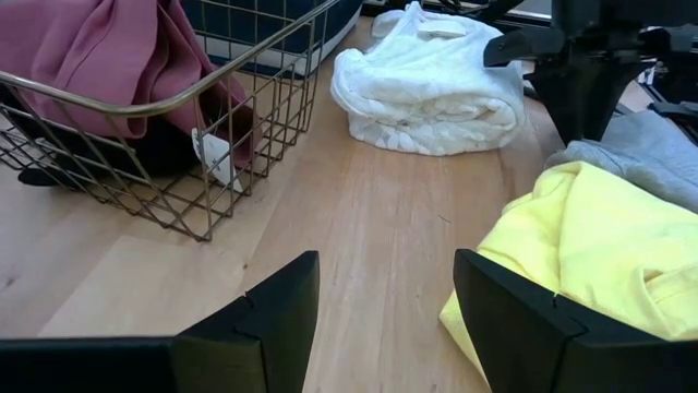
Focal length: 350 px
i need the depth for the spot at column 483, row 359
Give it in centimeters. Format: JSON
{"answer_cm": 8.7}

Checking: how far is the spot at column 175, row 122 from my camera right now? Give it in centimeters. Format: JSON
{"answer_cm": 24.0}

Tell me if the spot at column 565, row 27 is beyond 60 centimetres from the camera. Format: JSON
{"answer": false}

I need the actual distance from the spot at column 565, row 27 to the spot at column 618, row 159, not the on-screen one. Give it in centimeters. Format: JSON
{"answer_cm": 10.9}

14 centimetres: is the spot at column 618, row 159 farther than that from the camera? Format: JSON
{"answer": true}

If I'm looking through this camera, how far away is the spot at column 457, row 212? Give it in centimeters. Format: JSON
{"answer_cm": 28.7}

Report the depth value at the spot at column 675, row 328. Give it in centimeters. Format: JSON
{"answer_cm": 15.7}

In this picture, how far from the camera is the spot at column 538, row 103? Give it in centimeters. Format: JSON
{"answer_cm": 43.6}

